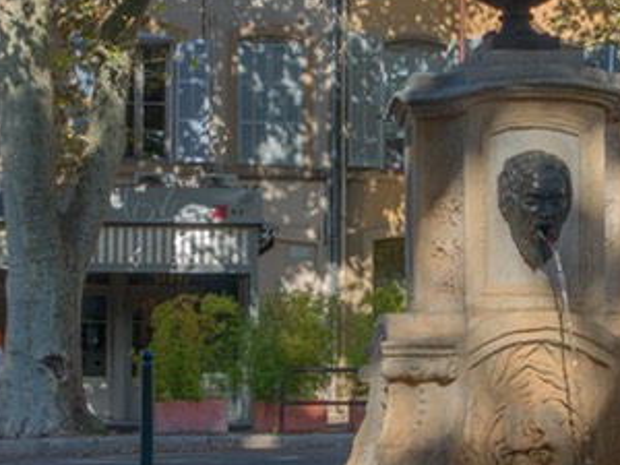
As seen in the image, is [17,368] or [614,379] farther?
[17,368]

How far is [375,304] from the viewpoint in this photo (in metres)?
23.4

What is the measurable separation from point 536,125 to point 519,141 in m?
0.09

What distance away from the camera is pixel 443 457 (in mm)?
6775

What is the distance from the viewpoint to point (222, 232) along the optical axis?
89.5 ft

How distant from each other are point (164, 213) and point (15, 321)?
5.78 m

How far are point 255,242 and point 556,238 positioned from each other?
20.4 metres

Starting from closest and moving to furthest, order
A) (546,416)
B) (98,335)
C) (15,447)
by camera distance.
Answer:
1. (546,416)
2. (15,447)
3. (98,335)

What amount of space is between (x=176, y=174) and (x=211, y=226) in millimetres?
1972

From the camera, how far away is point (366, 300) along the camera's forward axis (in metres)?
25.0

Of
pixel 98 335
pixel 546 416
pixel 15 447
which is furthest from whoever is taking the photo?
pixel 98 335

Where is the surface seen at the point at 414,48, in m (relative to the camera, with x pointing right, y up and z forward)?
(1.72, 3.04, 30.04)

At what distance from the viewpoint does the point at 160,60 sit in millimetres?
29150

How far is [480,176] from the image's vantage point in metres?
7.17

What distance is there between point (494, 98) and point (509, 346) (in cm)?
98

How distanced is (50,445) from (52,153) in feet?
11.2

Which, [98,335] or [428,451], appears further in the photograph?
[98,335]

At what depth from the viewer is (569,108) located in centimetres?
712

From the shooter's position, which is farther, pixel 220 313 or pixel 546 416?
pixel 220 313

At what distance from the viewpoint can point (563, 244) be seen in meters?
7.14

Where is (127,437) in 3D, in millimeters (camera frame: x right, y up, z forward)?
(-2160, -2418, 21782)

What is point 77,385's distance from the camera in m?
22.2

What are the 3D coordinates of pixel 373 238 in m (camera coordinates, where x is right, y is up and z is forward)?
(1.02, -0.10, 29.69)
